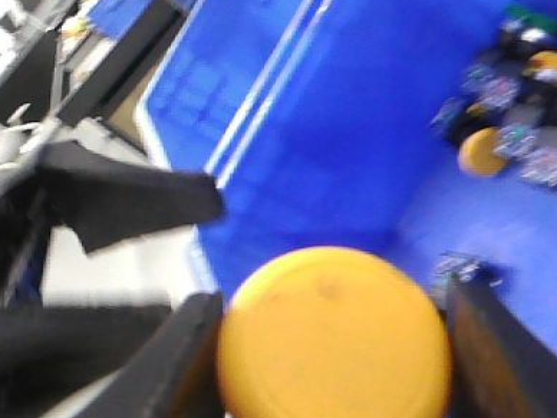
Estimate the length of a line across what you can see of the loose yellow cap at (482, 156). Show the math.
True size ≈ 3.5 cm
Opposite edges: (475, 134), (488, 175)
Size in pixels = √((488 - 475)² + (175 - 134)²) = 43 px
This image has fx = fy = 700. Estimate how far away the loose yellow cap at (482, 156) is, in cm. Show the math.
Depth = focal length · true size / size in pixels = 700 · 3.5 / 43 = 57.0 cm
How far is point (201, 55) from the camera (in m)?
0.998
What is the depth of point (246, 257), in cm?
57.0
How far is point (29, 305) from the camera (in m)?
0.238
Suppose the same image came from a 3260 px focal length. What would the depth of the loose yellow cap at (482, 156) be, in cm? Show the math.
Depth = focal length · true size / size in pixels = 3260 · 3.5 / 43 = 265.3 cm
